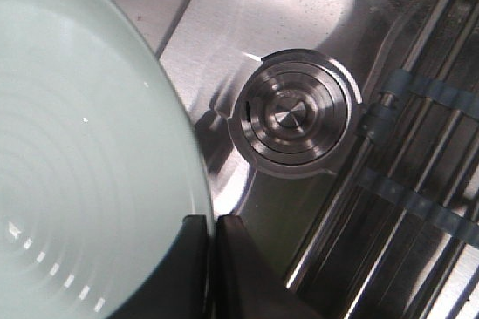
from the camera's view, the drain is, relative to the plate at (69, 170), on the right.
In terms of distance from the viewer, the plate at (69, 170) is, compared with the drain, closer.
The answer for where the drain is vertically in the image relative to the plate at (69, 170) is up.
